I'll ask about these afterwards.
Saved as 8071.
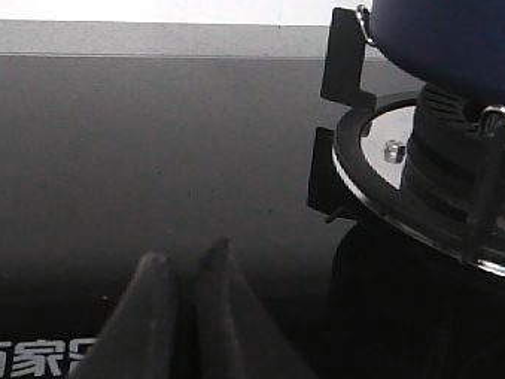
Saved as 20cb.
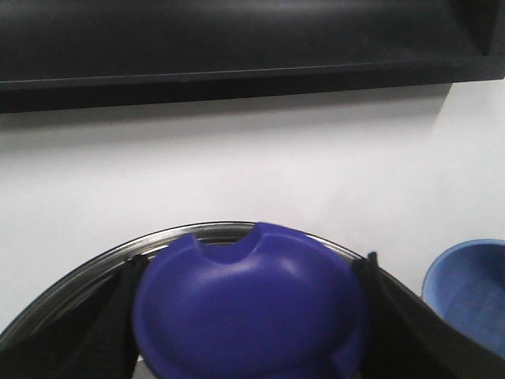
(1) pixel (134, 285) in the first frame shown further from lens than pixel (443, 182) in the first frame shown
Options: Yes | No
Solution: No
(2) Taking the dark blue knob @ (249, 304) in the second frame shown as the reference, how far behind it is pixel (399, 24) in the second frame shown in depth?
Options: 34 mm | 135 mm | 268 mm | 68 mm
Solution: 268 mm
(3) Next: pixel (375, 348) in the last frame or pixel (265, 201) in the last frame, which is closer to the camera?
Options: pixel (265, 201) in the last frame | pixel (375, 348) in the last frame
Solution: pixel (375, 348) in the last frame
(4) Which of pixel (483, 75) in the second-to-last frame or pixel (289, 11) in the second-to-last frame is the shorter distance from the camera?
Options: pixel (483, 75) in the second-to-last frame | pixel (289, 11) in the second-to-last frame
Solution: pixel (483, 75) in the second-to-last frame
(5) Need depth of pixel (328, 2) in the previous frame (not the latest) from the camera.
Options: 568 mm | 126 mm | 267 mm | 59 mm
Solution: 568 mm
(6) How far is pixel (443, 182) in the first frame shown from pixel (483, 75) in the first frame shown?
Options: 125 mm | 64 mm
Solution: 64 mm
